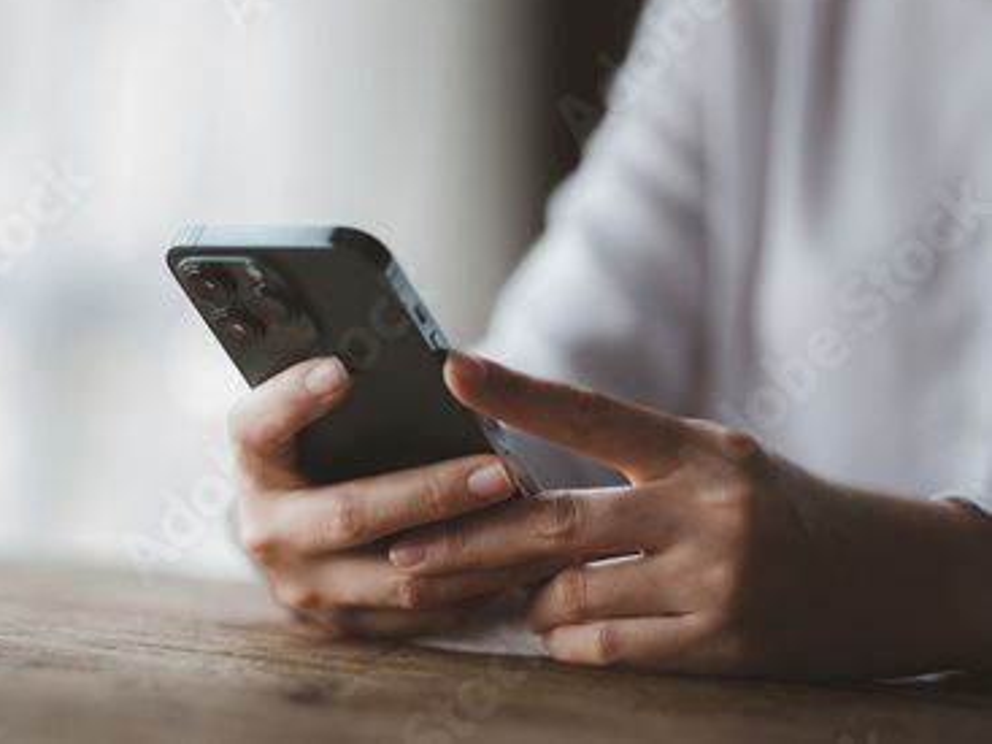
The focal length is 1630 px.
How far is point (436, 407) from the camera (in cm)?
51.3
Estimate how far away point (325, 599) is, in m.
0.57
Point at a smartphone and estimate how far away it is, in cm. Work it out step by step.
Position in the image: (344, 323)
Edge pixels: (195, 225), (533, 493)
Size in the image = √((533 − 195)² + (493 − 225)²) = 431 px
Real size ≈ 13.3 cm
Depth = focal length × real size ÷ size in the image = 1630 × 13.3 ÷ 431 = 50.3 cm
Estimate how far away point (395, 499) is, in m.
0.52
